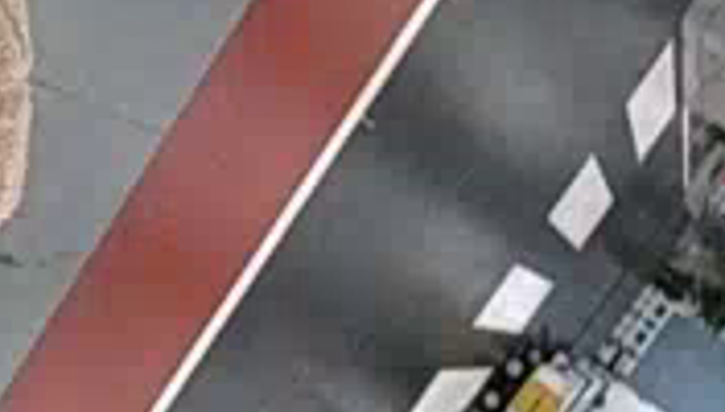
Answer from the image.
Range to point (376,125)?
Point (376,125) sits about 3.24 m away.

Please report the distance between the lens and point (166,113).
Maybe 2.17 m.

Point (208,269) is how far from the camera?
2.81 m.

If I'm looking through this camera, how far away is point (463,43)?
Roughly 3.45 m from the viewpoint.

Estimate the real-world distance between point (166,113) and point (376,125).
They're about 1.19 m apart.

